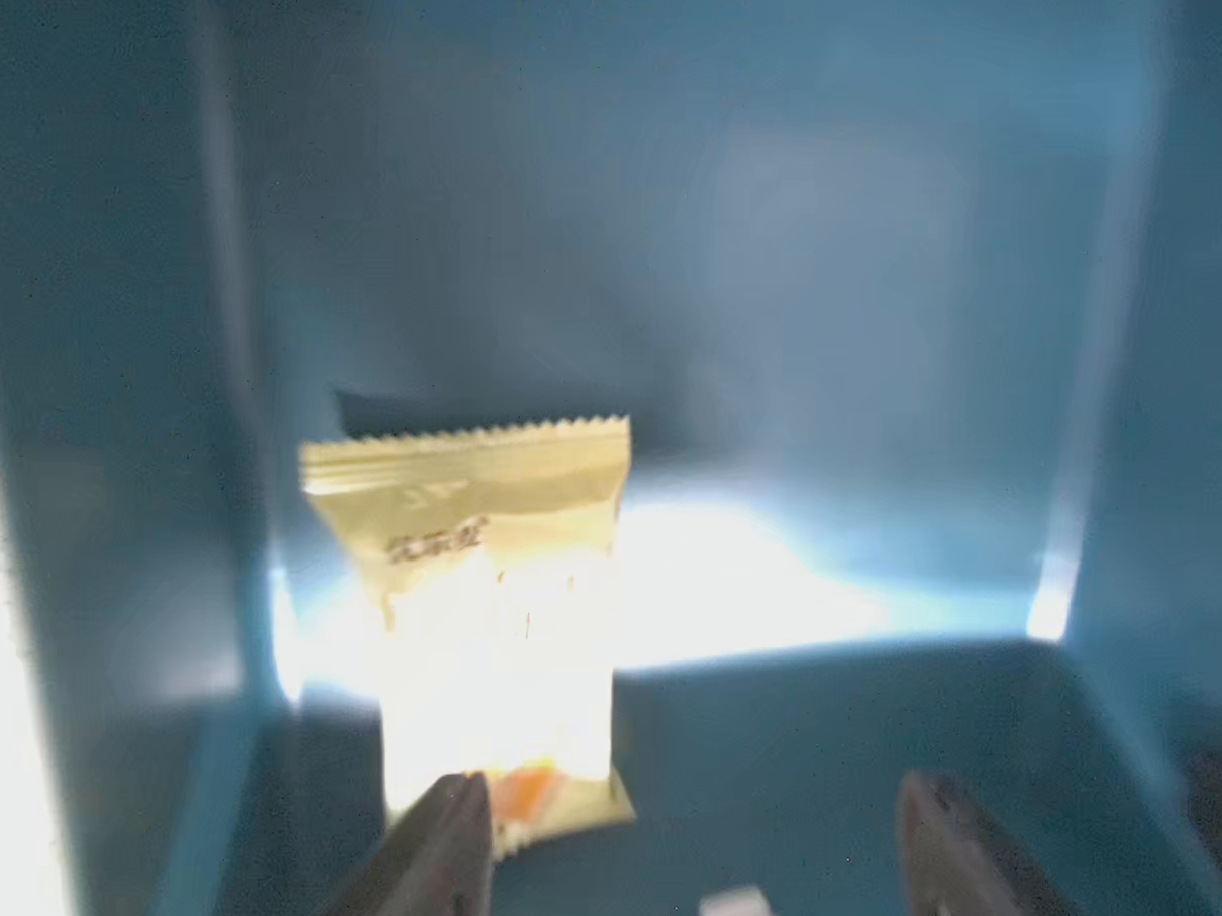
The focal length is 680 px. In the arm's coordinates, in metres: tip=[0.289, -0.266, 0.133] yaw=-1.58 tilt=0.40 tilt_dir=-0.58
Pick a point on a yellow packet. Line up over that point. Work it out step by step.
Yellow packet: pixel (468, 517)
Spot straight below the gripper: (609, 608)
Gap right in the picture ≈ -0.028 m
Gap up in the picture ≈ 0.022 m
Picture right, in the arm's axes = (cos(yaw), sin(yaw)) = (cos(-1.58), sin(-1.58)) = (-0.009, -1.000)
Picture up, in the arm's axes = (-sin(yaw), cos(yaw)) = (1.000, -0.009)
Move = gap right * picture right + gap up * picture up = -0.028 * (-0.009, -1.000) + 0.022 * (1.000, -0.009) = (0.022, 0.028) m
New position = tip + move = (0.289, -0.266) + (0.022, 0.028) = (0.311, -0.238) m
Distance to move = sqrt(0.022^2 + 0.028^2) = 0.036 m
Lined up already (within 0.02 m)? 0.036 >= 0.02, so no
